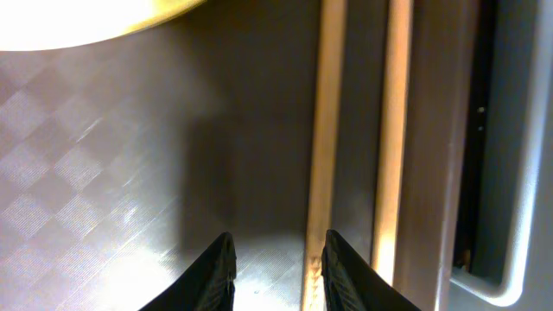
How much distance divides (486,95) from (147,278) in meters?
0.146

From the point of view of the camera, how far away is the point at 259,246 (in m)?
0.107

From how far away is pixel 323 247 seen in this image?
10.6 centimetres

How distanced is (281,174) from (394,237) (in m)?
0.051

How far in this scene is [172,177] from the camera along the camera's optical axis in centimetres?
10.2

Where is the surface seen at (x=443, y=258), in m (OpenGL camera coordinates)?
(0.063, -0.039, -0.102)

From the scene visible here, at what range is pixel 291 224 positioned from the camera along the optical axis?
0.108m

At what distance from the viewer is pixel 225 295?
8.2 cm

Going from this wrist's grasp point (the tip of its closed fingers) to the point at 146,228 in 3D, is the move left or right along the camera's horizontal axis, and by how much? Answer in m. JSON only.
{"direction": "left", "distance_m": 0.047}

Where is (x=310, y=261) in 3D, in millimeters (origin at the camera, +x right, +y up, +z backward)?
(14, -41, -107)

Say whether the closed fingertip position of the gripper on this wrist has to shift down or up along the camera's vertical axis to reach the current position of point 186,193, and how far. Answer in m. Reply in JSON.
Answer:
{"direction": "up", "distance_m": 0.020}

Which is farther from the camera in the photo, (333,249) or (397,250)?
(397,250)

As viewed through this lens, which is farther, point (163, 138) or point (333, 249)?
point (163, 138)

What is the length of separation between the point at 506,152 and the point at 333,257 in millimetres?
71

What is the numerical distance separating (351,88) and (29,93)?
4.48 inches

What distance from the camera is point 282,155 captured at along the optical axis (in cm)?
10.6

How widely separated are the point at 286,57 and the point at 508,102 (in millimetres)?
78

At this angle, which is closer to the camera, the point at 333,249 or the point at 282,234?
the point at 333,249

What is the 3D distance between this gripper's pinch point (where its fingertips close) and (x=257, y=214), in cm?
1.8

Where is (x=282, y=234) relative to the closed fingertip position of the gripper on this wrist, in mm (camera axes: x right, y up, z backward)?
(4, 4, -13)

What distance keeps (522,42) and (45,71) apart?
0.518ft

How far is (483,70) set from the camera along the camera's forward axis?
0.105m

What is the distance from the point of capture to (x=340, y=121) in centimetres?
10.5

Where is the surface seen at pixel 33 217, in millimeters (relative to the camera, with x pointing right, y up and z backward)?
(-86, -23, -99)

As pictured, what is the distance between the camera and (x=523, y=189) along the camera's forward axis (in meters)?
0.084
